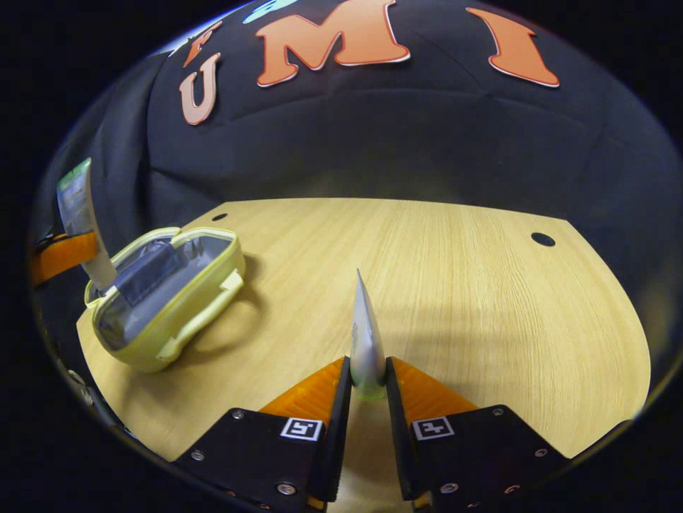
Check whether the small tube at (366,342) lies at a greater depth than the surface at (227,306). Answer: no
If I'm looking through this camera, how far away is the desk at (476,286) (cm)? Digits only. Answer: 27.4
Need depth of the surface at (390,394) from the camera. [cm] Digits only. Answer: 9.6
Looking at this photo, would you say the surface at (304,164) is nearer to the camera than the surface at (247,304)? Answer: no
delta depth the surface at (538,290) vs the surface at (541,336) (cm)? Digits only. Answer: 6.2
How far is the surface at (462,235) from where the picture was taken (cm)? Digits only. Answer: 38.7
